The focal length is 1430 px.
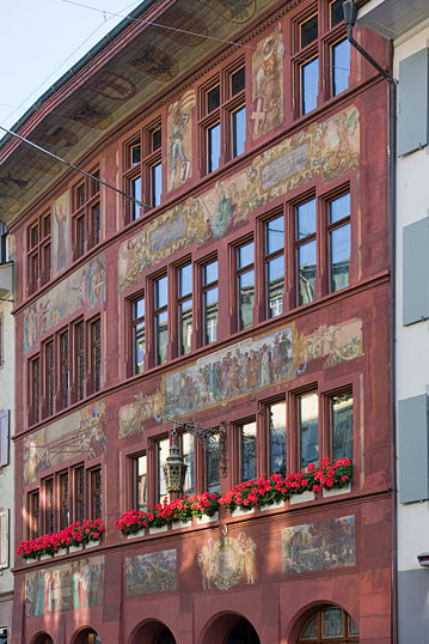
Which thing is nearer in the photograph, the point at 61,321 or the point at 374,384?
the point at 374,384

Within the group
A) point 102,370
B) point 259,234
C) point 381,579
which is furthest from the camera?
point 102,370

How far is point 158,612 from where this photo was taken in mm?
27723

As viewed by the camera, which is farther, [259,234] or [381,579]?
[259,234]

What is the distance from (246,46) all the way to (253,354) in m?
5.88

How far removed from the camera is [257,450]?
82.9 ft

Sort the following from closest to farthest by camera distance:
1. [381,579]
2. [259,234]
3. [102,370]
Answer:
[381,579] → [259,234] → [102,370]

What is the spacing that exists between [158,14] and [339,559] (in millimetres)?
11151

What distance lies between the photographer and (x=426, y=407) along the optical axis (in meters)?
21.1

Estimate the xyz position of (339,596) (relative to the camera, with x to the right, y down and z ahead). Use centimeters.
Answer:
(198, 432, 2247)

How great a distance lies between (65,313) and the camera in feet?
111

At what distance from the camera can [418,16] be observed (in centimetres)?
2219

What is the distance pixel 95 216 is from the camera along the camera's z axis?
33.0 meters

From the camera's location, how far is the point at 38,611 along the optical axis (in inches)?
1319

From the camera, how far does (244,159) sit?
87.1 feet

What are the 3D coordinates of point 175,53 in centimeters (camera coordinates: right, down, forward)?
(-78, -533, 2865)

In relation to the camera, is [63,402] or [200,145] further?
[63,402]

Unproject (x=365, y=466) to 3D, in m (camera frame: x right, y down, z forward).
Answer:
(2.35, 2.25, 22.33)

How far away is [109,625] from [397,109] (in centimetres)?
1282

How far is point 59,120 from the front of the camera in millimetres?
32104

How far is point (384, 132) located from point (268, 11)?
4498 millimetres

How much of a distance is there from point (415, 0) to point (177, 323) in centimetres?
918

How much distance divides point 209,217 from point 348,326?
5.40 metres
